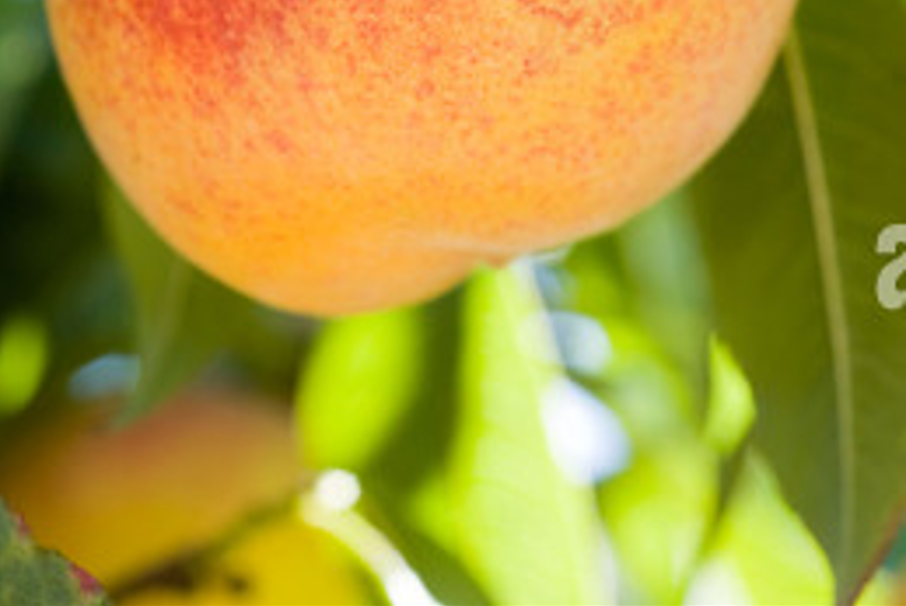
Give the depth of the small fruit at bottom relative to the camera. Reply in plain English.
The image puts the small fruit at bottom at a depth of 18.0 inches.
